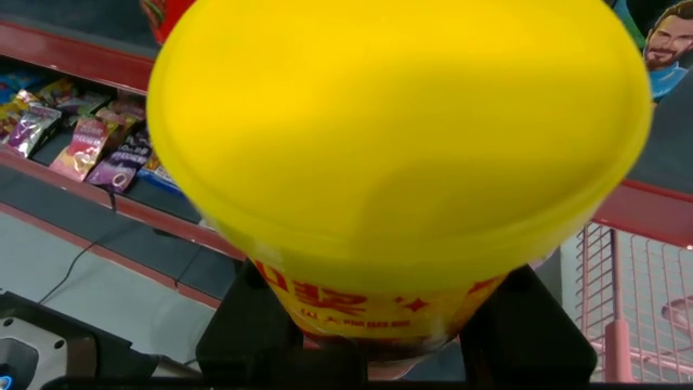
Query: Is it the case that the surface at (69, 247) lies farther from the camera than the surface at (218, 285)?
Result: yes
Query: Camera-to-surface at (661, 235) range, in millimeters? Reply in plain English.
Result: Approximately 265 mm.
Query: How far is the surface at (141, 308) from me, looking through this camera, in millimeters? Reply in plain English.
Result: Depth: 1160 mm.
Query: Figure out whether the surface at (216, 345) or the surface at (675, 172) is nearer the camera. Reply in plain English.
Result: The surface at (216, 345), I think.
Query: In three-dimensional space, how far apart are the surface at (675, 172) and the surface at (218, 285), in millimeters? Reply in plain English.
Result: About 1084 mm, straight-line.
